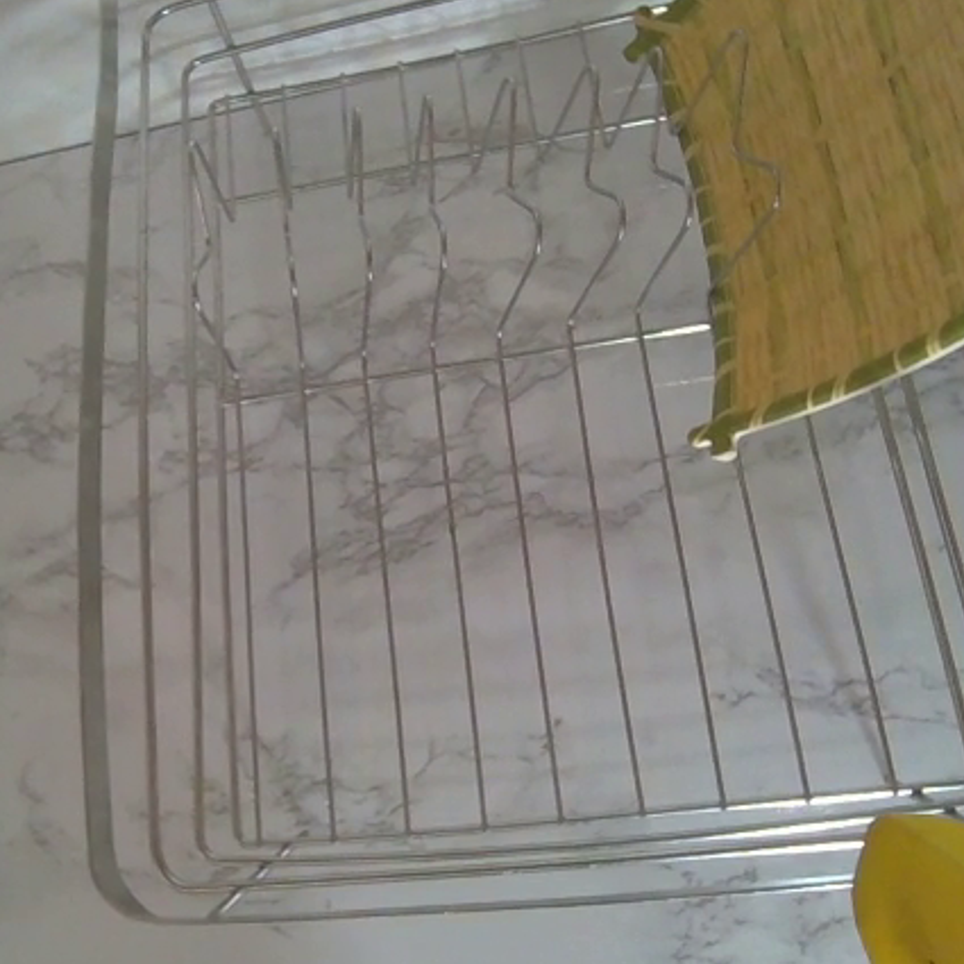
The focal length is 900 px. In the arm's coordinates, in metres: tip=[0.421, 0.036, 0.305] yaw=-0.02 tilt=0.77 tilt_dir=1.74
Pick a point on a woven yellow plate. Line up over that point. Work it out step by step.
Woven yellow plate: at (940, 107)
Going straight down, the gripper lands at: (542, 821)
Error right in the image ≈ 0.141 m
Error up in the image ≈ 0.216 m
Image right, in the arm's axes = (cos(yaw), sin(yaw)) = (cos(-0.02), sin(-0.02)) = (1.000, -0.020)
Image up, in the arm's axes = (-sin(yaw), cos(yaw)) = (0.020, 1.000)
Move = error right · image right + error up · image up = 0.141 · (1.000, -0.020) + 0.216 · (0.020, 1.000) = (0.145, 0.213) m
New position = tip + move = (0.421, 0.036) + (0.145, 0.213) = (0.566, 0.249) m
Distance to move = √(0.145² + 0.213²) = 0.258 m
Lined up to begin with (within 0.02 m)? 0.258 ≥ 0.02, so no
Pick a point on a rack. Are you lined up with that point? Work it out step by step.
Rack: at (491, 652)
Going straight down, the gripper lands at: (542, 821)
Error right in the image ≈ -0.019 m
Error up in the image ≈ 0.070 m
Image right, in the arm's axes = (cos(yaw), sin(yaw)) = (cos(-0.02), sin(-0.02)) = (1.000, -0.020)
Image up, in the arm's axes = (-sin(yaw), cos(yaw)) = (0.020, 1.000)
Move = error right · image right + error up · image up = -0.019 · (1.000, -0.020) + 0.070 · (0.020, 1.000) = (-0.018, 0.070) m
New position = tip + move = (0.421, 0.036) + (-0.018, 0.070) = (0.403, 0.106) m
Distance to move = √((-0.018)² + 0.070²) = 0.072 m
Lined up (within 0.02 m)? 0.072 ≥ 0.02, so no
